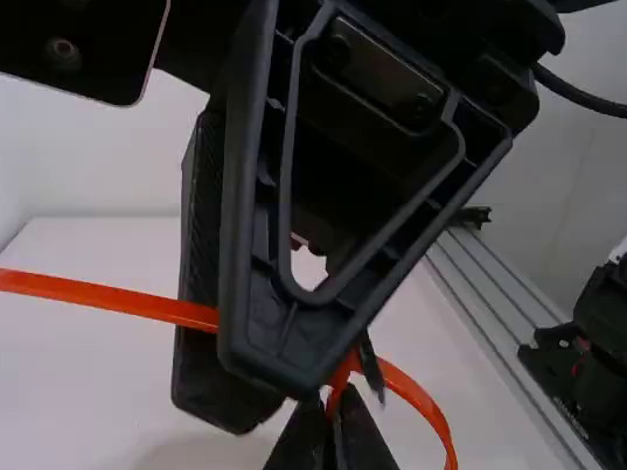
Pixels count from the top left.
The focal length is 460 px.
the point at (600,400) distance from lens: 40.3 cm
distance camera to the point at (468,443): 44.1 cm
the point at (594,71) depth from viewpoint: 83.6 cm
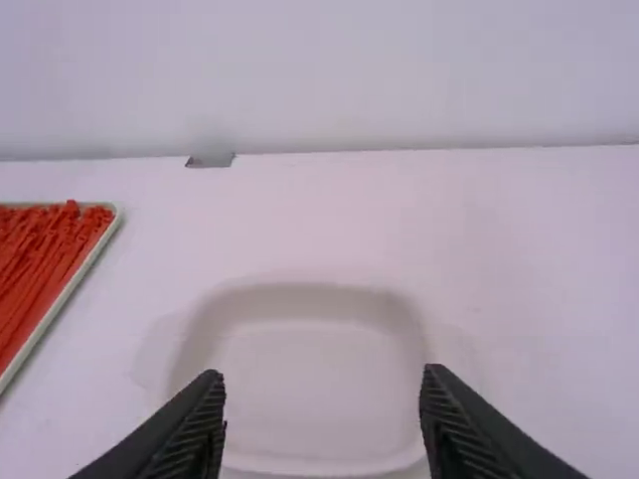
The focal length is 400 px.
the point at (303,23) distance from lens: 45.1 cm
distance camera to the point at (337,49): 46.6 cm
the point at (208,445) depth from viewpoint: 9.3 cm
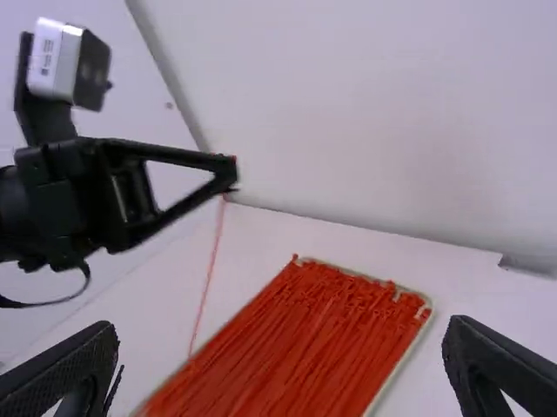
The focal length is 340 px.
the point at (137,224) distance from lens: 19.0 cm
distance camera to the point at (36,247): 18.7 cm
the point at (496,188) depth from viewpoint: 45.6 cm
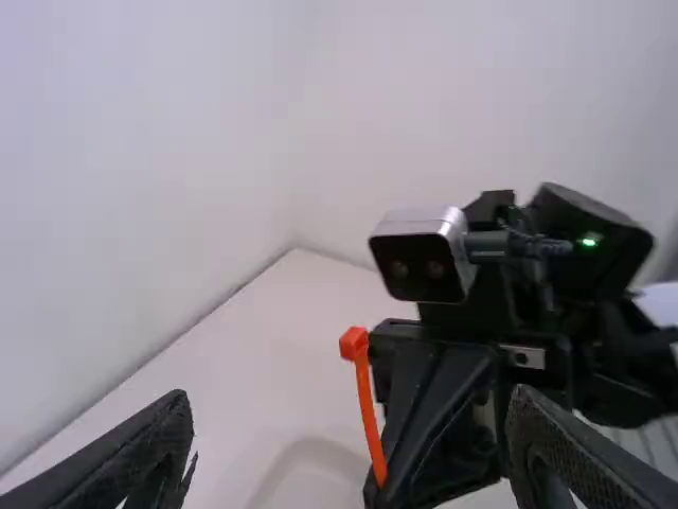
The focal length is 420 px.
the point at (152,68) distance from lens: 51.3 cm
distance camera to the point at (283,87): 82.5 cm
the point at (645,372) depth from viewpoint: 25.5 cm
